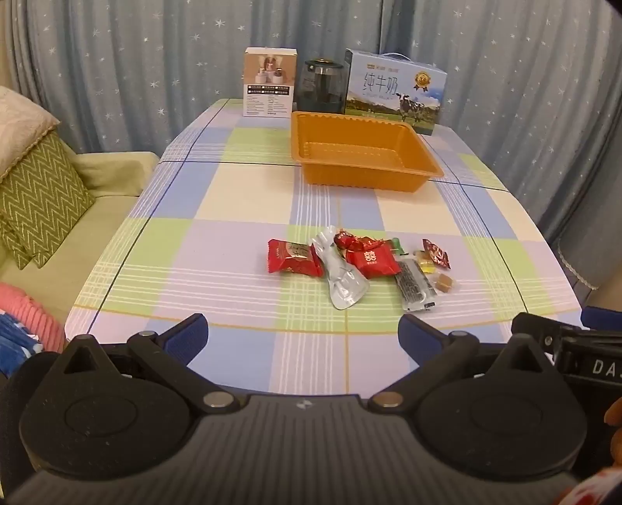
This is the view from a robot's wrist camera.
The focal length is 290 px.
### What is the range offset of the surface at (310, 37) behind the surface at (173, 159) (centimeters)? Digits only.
25.0

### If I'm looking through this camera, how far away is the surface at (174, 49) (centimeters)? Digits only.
75.0

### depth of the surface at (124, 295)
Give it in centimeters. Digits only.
31.0

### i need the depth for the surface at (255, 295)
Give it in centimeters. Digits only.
33.7

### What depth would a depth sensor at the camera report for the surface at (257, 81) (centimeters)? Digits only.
66.0

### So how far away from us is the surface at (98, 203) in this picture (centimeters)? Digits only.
91.5

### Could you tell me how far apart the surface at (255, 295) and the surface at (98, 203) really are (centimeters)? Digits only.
96.4

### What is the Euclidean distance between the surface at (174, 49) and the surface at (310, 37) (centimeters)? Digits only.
46.7

